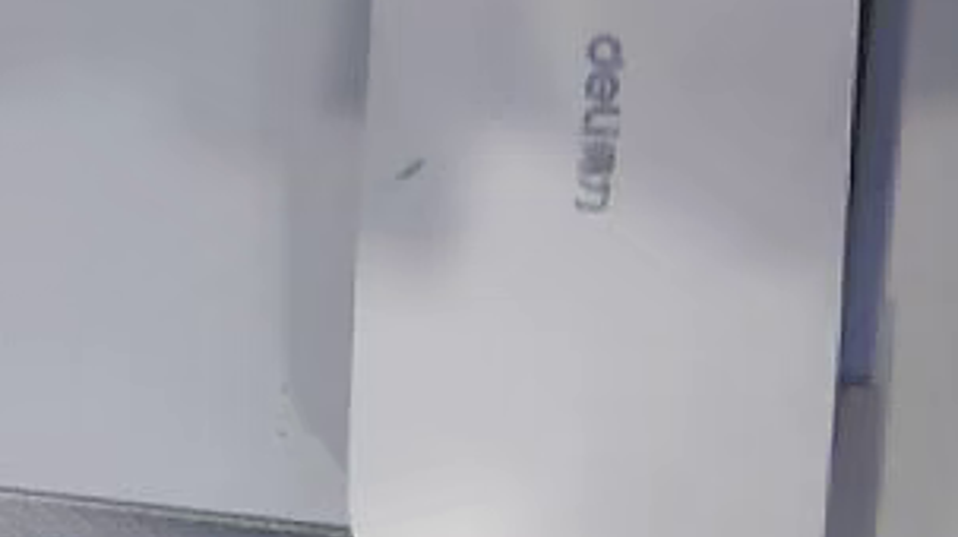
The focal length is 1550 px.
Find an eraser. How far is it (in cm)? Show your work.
Location: (602, 168)
Opposite edges: (367, 156), (847, 184)
Apparent span = sqrt((847 - 367)^2 + (184 - 156)^2) = 481 px
Physical span ≈ 6.3 cm
Depth = focal length * physical span / apparent span = 1550 * 6.3 / 481 = 20.3 cm
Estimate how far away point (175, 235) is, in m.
0.246
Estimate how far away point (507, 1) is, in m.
0.211
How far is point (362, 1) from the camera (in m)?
0.239
